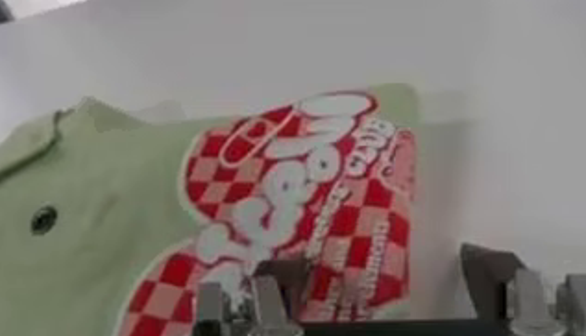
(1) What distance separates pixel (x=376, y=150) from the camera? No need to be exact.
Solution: Its depth is about 0.25 metres.
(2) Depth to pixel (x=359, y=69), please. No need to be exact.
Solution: It's 0.36 metres away.
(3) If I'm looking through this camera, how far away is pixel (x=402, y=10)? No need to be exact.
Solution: Depth: 0.39 metres.
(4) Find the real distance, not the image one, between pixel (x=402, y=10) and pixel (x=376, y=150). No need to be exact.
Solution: My estimate is 0.17 metres.
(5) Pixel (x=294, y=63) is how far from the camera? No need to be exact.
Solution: About 0.40 metres from the camera.
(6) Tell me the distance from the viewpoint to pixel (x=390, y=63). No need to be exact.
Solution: Looks like 0.35 metres.
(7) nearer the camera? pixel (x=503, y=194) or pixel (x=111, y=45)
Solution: Pretty sure it's pixel (x=503, y=194).
